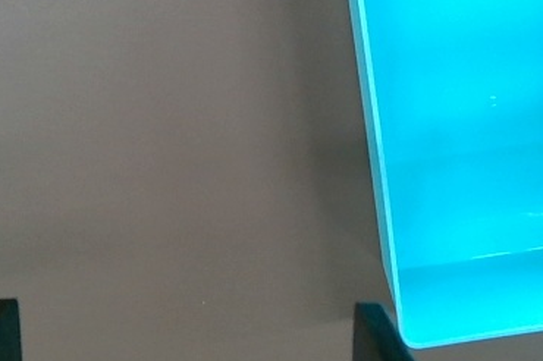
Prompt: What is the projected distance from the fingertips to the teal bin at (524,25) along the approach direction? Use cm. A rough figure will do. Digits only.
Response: 32

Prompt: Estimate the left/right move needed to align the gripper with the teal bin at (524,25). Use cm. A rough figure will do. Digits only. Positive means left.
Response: -26

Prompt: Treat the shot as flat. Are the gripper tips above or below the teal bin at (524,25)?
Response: below

